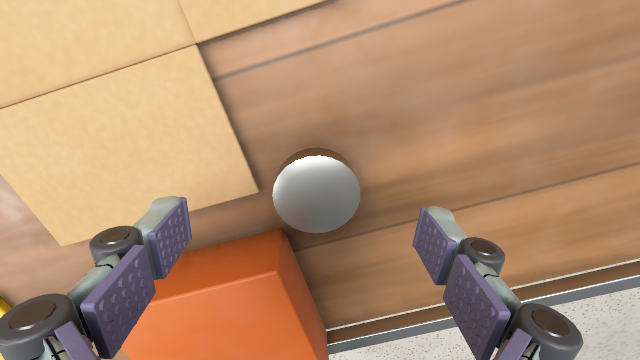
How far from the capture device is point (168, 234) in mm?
114

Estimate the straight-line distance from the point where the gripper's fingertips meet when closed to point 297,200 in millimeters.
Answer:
61

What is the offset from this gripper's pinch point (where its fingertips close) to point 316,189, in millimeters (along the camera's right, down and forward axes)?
(5, -13, 57)

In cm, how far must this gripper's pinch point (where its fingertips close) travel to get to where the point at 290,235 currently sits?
9.8

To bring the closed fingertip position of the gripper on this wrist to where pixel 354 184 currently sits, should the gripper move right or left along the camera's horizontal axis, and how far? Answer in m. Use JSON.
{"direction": "right", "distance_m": 0.030}

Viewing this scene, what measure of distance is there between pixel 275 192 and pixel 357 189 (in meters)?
0.055

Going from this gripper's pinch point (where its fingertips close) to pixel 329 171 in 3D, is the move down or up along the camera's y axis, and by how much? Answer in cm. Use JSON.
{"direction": "up", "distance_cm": 2.5}

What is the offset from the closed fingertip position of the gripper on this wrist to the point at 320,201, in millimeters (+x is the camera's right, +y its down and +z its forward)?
(7, -5, 61)

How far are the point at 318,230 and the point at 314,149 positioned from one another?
0.058 metres

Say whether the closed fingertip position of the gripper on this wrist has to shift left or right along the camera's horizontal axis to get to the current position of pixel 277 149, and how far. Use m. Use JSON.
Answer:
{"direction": "left", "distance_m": 0.022}

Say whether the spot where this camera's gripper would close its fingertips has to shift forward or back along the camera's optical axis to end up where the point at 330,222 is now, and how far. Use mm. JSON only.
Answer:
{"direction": "forward", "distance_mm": 68}

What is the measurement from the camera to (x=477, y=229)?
23.6 cm

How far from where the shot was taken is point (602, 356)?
1.695 m

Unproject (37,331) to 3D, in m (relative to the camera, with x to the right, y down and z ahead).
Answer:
(-0.065, 0.035, 0.068)

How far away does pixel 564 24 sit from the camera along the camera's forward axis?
0.571ft

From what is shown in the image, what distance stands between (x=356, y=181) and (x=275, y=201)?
56 millimetres

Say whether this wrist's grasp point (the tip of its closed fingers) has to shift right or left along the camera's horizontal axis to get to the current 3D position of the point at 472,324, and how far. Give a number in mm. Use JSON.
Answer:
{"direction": "right", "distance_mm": 55}

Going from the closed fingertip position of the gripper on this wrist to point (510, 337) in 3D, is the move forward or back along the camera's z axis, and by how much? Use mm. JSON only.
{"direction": "back", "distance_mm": 63}

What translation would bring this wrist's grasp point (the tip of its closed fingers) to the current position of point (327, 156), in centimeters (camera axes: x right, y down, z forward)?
(1.2, -3.5, 5.0)

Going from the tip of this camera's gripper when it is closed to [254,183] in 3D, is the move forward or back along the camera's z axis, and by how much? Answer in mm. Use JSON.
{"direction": "forward", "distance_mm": 67}
